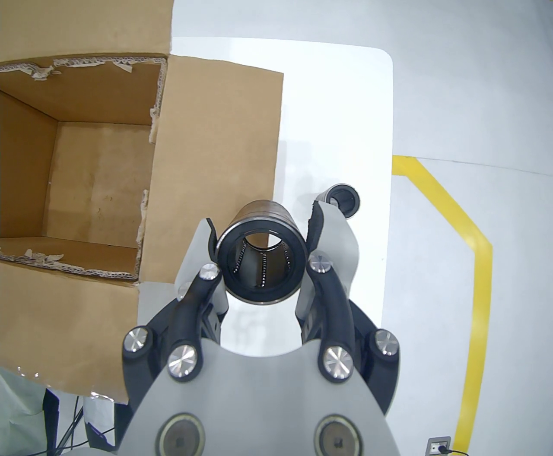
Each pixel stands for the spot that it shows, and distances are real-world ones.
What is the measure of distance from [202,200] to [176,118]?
88mm

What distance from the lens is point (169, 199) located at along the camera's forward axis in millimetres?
200

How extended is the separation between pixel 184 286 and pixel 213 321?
1.9 centimetres

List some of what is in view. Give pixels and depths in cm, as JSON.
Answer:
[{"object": "cylinder", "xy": [265, 218], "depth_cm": 10.2}]

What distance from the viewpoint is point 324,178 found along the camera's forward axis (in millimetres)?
357

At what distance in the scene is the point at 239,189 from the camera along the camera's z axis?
0.20 metres

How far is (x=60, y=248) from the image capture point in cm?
27.6

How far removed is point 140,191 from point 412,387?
1.31 meters

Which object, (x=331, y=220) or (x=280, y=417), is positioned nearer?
(x=280, y=417)

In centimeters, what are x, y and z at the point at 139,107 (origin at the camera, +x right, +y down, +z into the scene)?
(-19.4, -16.9, 30.2)

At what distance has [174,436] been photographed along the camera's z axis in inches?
1.73

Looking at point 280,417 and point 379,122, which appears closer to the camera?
point 280,417

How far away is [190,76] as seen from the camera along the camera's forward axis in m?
0.20

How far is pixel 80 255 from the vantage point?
0.25 m

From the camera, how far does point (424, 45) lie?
1002 millimetres

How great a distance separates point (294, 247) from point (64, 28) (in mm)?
341

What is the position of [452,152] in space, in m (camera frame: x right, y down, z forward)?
(0.913, -0.335, 0.950)

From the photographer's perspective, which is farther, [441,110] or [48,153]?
[441,110]
